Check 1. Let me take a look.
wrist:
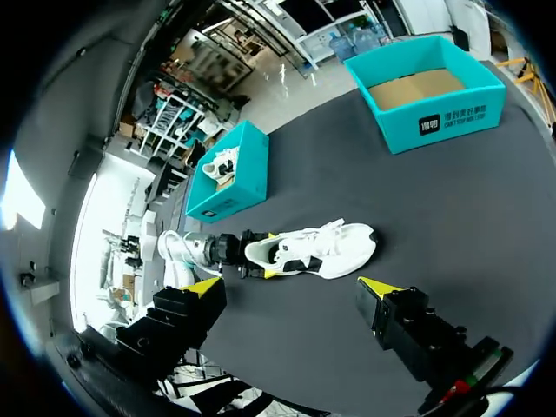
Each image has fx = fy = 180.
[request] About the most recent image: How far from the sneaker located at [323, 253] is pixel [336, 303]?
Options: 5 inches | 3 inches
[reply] 5 inches
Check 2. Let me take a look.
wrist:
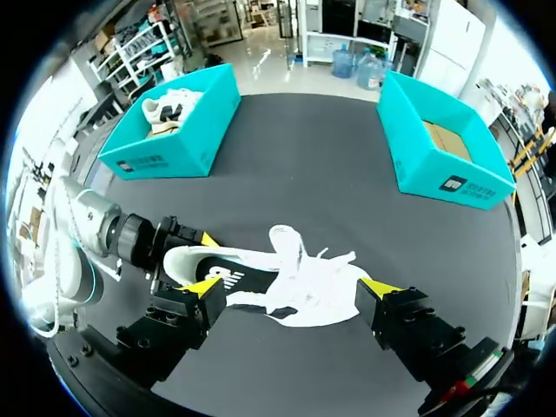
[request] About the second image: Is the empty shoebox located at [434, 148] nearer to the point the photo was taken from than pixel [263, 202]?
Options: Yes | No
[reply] Yes
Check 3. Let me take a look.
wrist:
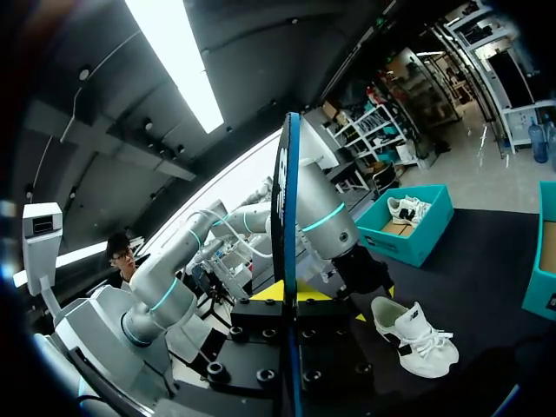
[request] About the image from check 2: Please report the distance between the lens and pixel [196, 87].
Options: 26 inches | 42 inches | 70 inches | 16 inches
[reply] 16 inches
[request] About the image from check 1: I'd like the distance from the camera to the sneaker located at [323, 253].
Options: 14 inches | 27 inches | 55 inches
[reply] 14 inches
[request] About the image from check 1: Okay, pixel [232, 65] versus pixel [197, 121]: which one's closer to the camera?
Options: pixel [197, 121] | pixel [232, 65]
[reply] pixel [197, 121]
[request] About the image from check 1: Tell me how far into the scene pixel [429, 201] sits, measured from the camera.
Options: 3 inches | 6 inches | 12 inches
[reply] 12 inches
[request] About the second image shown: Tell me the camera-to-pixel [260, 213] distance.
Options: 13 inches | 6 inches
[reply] 13 inches
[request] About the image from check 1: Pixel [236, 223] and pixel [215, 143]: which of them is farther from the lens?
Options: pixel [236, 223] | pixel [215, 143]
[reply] pixel [215, 143]
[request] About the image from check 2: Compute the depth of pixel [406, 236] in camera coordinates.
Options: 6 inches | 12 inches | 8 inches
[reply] 12 inches
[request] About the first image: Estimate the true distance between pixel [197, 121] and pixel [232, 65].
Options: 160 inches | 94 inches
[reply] 94 inches
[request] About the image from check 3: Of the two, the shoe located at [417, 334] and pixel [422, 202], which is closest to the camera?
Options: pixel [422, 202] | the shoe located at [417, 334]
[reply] the shoe located at [417, 334]
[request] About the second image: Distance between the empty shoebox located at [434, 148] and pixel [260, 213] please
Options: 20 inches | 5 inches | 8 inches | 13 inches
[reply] 13 inches
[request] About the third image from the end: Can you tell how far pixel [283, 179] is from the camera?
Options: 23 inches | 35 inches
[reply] 23 inches
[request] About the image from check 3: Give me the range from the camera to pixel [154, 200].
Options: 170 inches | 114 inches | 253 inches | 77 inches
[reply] 170 inches
